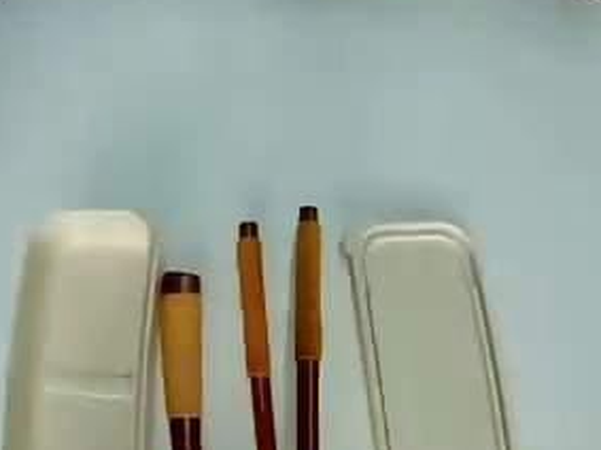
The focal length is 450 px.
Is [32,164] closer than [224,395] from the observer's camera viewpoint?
No

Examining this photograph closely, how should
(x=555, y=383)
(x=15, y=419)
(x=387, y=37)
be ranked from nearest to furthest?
(x=15, y=419)
(x=555, y=383)
(x=387, y=37)

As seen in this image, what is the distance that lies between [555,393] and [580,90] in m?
0.21

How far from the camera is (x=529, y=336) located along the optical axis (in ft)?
0.56

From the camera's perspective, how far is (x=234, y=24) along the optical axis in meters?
0.24

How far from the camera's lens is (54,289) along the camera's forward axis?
16.2cm

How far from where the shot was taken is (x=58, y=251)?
0.556 feet

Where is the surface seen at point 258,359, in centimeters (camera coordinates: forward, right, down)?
(15.6, -1.6, 4.8)

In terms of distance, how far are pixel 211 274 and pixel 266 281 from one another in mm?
22

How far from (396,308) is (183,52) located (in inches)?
6.87

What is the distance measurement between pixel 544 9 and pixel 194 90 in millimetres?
293

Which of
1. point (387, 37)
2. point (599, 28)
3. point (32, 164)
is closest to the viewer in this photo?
point (32, 164)

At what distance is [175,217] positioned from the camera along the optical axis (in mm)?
182

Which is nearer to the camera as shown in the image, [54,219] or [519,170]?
[54,219]

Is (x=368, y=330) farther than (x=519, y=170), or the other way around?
(x=519, y=170)

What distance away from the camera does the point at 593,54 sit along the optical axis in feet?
0.94

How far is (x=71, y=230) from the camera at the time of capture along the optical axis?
168 millimetres

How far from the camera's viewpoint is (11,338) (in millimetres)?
149

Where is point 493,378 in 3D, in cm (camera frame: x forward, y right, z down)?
(16.0, 7.8, 6.0)

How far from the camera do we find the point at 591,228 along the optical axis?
202 mm

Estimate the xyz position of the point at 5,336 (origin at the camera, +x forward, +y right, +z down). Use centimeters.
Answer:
(15.0, -12.2, 4.2)

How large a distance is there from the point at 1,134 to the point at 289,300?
17.6 cm

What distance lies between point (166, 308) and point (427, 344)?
0.10m
